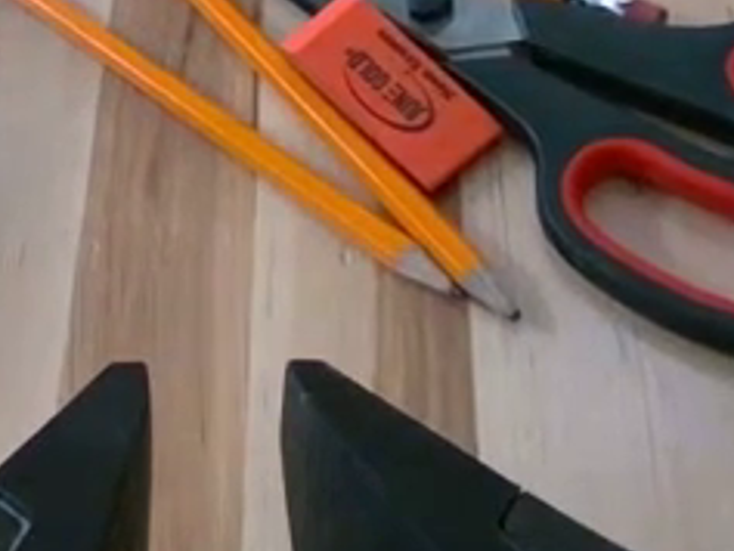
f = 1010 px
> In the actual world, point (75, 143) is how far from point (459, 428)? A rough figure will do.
Around 12 cm, point to point.
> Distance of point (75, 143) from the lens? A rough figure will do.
25 cm, roughly.
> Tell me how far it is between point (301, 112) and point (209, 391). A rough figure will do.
Roughly 7 cm in a straight line.
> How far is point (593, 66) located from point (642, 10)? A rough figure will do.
Looks like 2 cm.
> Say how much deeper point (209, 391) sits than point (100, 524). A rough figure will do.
14 cm farther.
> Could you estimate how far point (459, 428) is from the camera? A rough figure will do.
Looks like 19 cm.
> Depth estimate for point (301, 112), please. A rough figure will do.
Approximately 23 cm.
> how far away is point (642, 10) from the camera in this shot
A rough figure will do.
The depth is 22 cm.
